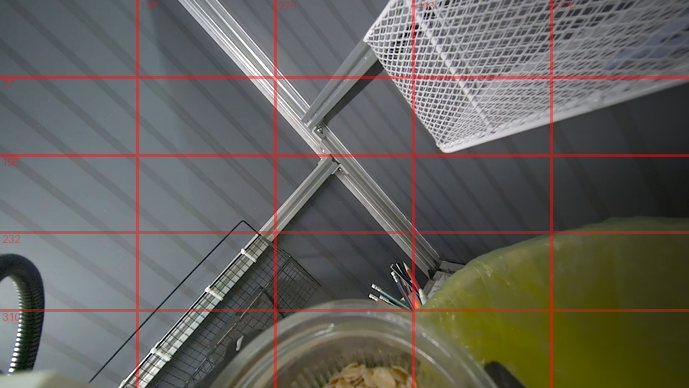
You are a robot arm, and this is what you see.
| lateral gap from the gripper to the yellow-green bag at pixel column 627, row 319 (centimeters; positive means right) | 15.4 |
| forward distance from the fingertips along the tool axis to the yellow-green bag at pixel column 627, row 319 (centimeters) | 6.2 |
